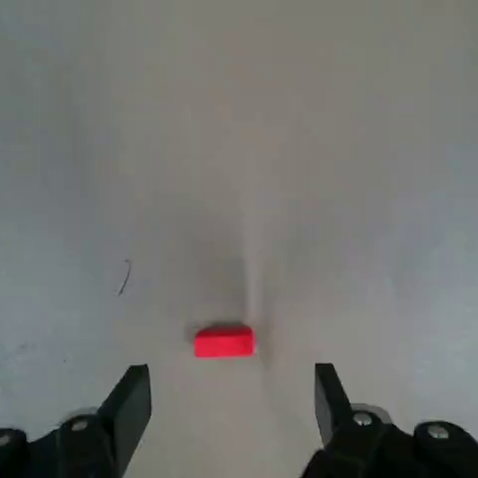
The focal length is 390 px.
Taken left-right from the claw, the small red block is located 1.1 cm left.
